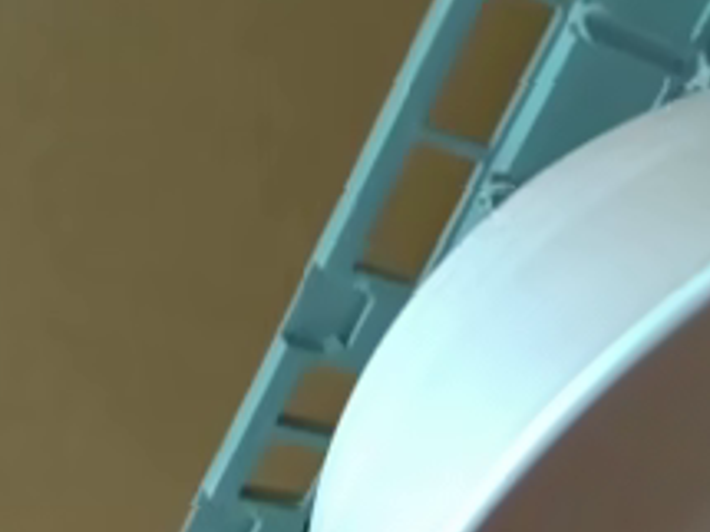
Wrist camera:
- Can you tell how far the point at x=176, y=470 is from the camera (cm)?
= 47.9
- how far away is the point at x=203, y=8 from the camera in this shot
In cm, please.
= 39.3
- In terms of distance to the camera, which is greater: the point at x=675, y=54 or the point at x=213, y=517?
= point at x=213, y=517
- Can you tell how far the point at x=51, y=431 is from the camera (cm)?
= 45.0
- Along the viewing direction, how far away is the point at x=292, y=520 (cm)?
= 38.5
- Quick sanity check: the point at x=163, y=31 more than 16 centimeters out from the camera?
= yes
- Judging from the image, how far is the point at x=163, y=31 from the point at x=292, y=520 (cm)?
= 18.4
